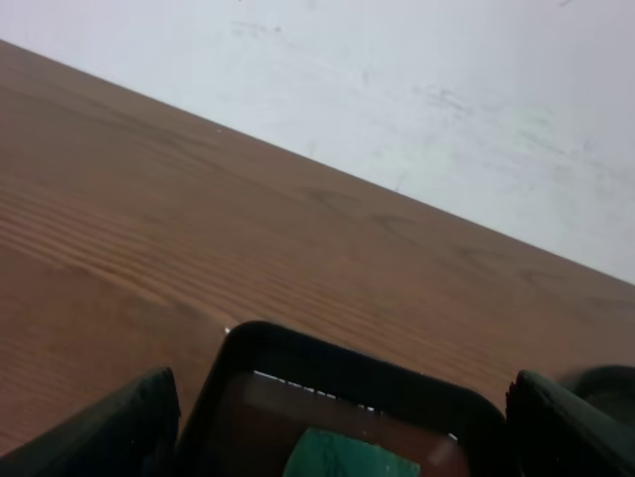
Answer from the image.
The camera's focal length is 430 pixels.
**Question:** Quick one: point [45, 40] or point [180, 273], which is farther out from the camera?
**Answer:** It would be point [45, 40].

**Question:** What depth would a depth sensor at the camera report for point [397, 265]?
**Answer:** That's 0.453 metres.

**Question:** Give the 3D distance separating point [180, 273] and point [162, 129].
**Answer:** Just about 0.253 metres.

